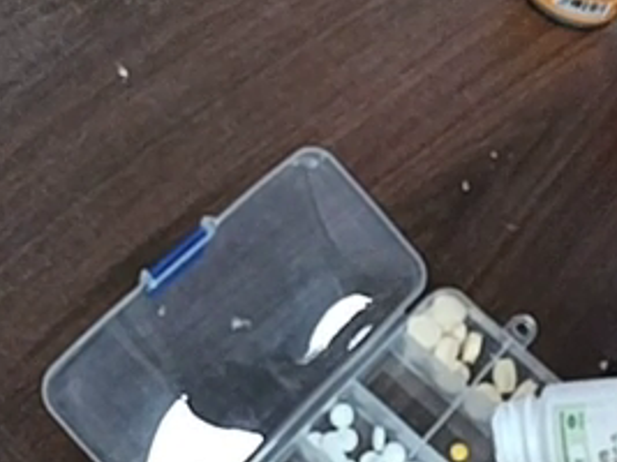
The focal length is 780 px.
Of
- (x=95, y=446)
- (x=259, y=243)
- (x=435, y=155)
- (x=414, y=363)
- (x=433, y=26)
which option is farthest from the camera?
(x=433, y=26)

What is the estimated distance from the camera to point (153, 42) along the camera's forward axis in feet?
1.10

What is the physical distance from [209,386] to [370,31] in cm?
18.2

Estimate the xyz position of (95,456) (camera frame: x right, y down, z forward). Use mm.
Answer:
(-67, 68, 228)

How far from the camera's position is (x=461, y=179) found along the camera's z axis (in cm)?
31.4

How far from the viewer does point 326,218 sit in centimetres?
27.5

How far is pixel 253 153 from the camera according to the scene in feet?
1.02

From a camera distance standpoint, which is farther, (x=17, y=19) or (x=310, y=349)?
(x=17, y=19)

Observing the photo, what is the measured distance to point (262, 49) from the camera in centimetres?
33.7

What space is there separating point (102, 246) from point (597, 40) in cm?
25.4

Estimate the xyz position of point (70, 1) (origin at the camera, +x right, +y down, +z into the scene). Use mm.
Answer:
(-111, -109, 345)

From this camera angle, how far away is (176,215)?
293 mm

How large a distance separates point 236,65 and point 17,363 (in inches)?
6.06

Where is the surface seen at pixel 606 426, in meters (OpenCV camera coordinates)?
(0.084, 0.053, 0.202)

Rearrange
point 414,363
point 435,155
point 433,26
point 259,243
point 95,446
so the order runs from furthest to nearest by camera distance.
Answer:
point 433,26 → point 435,155 → point 259,243 → point 414,363 → point 95,446

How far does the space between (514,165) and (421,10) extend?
93mm

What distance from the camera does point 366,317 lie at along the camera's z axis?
267mm

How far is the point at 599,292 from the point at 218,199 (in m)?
0.15

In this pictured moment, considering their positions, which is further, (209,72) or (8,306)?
(209,72)

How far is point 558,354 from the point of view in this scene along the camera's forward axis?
27.9 centimetres

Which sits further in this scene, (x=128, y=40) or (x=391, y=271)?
(x=128, y=40)

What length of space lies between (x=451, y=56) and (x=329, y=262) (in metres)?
0.13

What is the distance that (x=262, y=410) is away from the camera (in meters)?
0.25
